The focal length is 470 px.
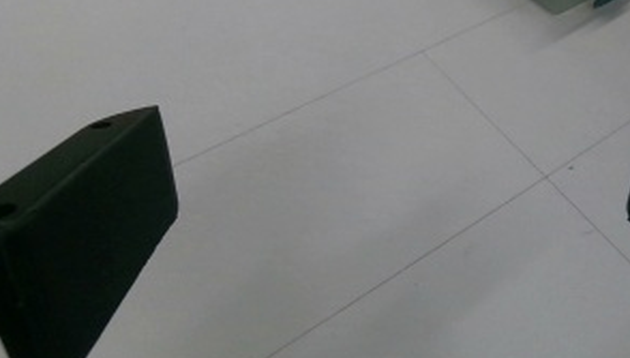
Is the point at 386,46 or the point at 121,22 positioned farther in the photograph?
the point at 121,22

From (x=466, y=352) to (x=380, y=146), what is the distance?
0.310 feet

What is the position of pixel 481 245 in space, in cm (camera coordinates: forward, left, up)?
(18.3, -6.8, -2.7)

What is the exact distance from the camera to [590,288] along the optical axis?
170 millimetres

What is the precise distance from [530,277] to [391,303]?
0.184ft

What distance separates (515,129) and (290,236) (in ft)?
0.382

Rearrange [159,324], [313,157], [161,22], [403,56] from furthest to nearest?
[161,22], [403,56], [313,157], [159,324]

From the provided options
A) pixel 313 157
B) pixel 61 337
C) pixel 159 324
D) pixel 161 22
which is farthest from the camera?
pixel 161 22

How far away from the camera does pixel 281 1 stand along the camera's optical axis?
0.269m

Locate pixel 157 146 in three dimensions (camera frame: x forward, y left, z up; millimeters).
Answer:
(89, 28, 6)

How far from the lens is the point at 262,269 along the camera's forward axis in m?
0.186

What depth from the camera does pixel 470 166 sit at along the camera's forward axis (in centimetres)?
20.3

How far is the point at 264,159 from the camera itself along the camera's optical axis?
0.698ft

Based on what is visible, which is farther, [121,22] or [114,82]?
[121,22]

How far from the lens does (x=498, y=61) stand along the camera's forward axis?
23.4 cm

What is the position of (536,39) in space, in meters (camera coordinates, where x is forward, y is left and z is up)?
(0.241, -0.122, 0.077)

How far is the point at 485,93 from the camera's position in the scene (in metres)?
0.224

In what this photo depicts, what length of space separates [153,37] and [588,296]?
24.3cm

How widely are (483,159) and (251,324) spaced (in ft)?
0.394

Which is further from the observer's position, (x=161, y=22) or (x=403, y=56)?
(x=161, y=22)

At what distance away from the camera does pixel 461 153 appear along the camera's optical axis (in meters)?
0.207

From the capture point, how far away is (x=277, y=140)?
218mm

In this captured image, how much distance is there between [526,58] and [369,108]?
9.1 centimetres
